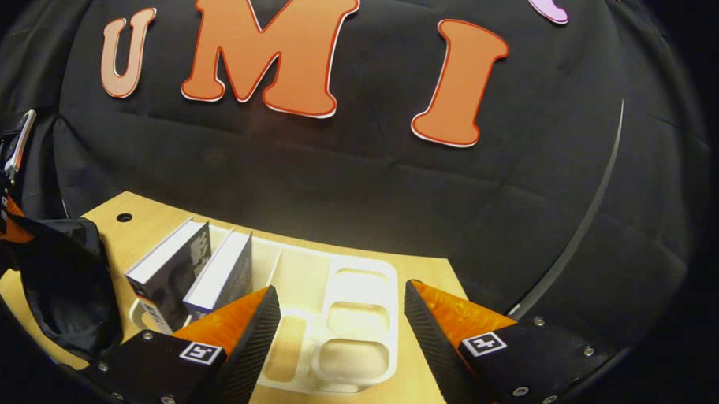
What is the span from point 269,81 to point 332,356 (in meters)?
0.529

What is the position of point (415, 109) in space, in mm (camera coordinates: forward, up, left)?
(478, 210, -119)

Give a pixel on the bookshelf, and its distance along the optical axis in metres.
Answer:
(347, 329), 0.274 metres

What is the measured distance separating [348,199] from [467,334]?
0.530m

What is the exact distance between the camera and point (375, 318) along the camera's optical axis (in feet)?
0.965

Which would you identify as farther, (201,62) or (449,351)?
(201,62)

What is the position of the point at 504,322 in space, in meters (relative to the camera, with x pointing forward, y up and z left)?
(0.093, -0.065, -0.069)

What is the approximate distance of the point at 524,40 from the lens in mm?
393

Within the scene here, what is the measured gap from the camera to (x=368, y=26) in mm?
378

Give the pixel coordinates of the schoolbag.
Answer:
[71, 282]

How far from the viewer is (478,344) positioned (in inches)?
2.88

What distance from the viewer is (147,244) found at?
466 mm

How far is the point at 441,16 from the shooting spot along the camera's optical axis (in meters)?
0.368

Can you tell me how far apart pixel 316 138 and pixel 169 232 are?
484 millimetres

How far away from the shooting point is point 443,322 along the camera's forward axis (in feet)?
0.336

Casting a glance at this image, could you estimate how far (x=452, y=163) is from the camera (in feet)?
1.815

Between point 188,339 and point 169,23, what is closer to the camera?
point 188,339

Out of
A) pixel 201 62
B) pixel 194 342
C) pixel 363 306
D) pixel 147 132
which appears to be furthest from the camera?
pixel 147 132

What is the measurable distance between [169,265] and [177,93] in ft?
1.586
